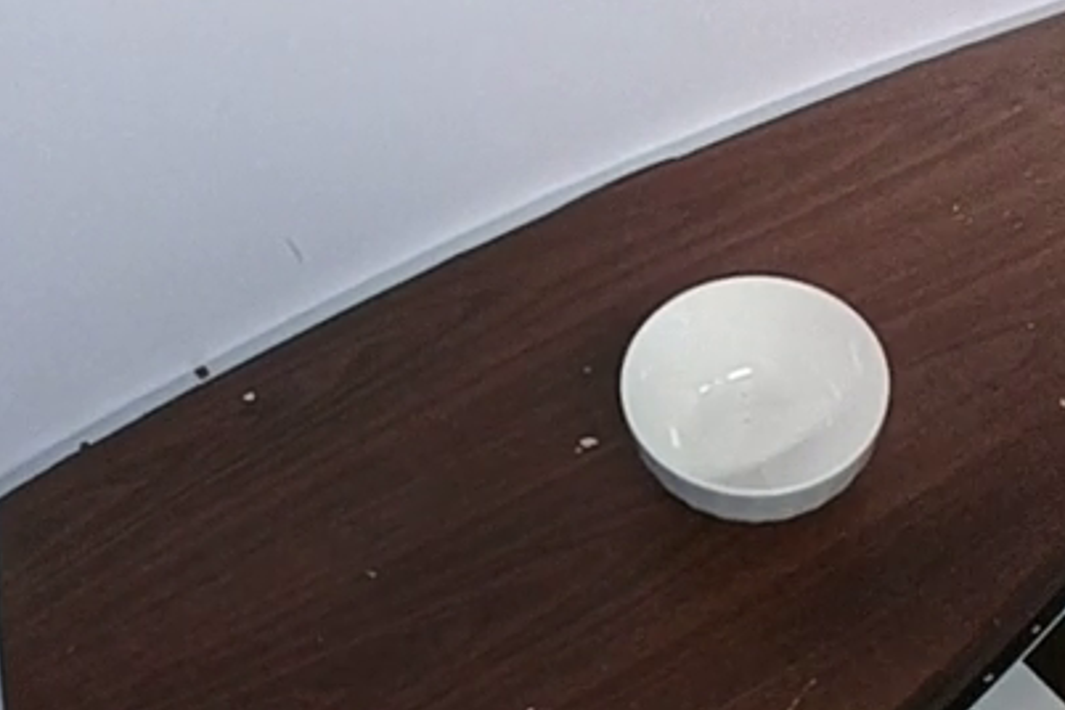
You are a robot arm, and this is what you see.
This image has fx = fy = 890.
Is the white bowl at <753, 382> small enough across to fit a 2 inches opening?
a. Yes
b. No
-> b
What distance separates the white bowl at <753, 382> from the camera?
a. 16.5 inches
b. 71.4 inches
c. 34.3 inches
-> a
